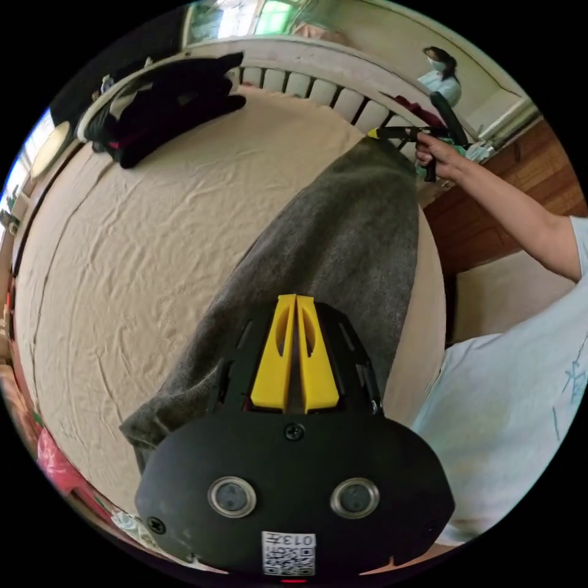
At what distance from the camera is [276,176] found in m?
0.317

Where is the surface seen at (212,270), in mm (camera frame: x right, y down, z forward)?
(-138, -46, 259)

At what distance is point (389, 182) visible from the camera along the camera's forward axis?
0.368 meters

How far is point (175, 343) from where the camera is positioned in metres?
0.227

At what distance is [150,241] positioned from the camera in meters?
0.239

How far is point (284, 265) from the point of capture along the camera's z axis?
24.6 cm

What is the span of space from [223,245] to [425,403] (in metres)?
0.552

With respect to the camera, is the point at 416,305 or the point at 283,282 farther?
the point at 416,305

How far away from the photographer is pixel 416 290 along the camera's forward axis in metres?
0.342

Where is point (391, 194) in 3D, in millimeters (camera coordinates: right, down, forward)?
(242, -268, 360)

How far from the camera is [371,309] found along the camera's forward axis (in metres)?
0.279

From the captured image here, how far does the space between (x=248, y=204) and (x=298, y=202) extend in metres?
0.095

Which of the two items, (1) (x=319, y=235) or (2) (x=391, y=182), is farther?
(2) (x=391, y=182)

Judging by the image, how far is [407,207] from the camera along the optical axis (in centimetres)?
36.9

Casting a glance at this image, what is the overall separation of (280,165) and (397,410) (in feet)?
1.944

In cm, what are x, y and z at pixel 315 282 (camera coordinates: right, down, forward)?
(2.7, -2.5, 26.1)

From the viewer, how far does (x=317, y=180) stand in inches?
12.38

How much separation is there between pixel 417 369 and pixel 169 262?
1.752 ft

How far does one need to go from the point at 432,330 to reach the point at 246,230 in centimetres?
46.1

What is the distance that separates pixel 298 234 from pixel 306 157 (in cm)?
26.4
